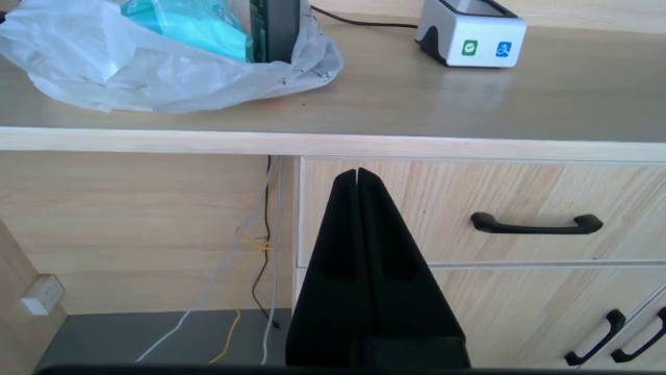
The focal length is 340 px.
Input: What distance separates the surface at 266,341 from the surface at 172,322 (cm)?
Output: 31.3 cm
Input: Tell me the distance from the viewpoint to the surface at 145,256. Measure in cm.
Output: 96.5 cm
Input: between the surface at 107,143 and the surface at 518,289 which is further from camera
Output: the surface at 518,289
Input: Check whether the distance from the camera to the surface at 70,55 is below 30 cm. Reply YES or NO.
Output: YES
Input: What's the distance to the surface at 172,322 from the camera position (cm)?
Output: 109.9 cm
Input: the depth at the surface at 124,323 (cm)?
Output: 108.7 cm
